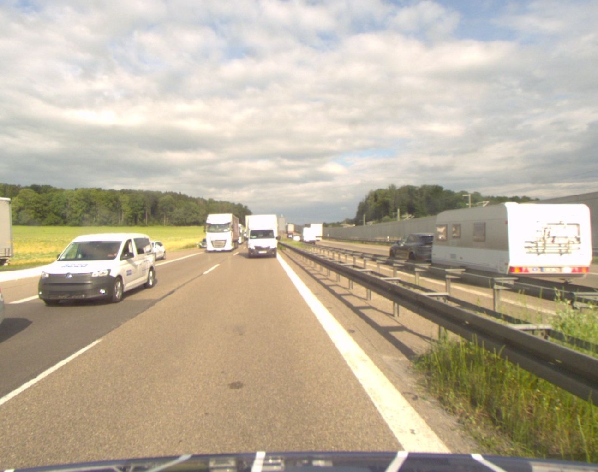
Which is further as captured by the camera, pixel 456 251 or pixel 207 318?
pixel 456 251

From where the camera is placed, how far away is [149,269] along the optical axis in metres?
12.6

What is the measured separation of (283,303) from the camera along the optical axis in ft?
33.4

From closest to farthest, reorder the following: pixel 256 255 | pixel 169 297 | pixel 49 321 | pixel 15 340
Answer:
pixel 15 340, pixel 49 321, pixel 169 297, pixel 256 255

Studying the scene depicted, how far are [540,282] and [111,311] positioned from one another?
10.0 m

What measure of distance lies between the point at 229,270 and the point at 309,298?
998 cm

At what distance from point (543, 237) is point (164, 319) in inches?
344

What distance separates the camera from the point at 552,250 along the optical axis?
9929 millimetres

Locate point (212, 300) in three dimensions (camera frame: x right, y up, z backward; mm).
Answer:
(-2345, -1695, -10835)

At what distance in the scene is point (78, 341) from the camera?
6631 millimetres

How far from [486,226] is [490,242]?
19.7 inches

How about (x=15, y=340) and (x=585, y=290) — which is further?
(x=585, y=290)

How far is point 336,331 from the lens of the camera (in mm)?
7224

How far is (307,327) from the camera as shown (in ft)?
25.0

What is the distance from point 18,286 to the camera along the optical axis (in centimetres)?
1493

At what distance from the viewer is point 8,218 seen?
21.3m

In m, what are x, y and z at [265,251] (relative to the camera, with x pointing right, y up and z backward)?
(-2.51, -1.08, -28.91)

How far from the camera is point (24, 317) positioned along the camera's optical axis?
28.7 ft

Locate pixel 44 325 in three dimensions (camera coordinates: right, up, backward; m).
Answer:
(-5.19, -1.82, -8.03)

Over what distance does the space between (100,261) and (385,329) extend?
27.2ft

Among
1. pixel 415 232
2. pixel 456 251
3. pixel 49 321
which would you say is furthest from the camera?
pixel 415 232

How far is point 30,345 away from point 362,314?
607 cm
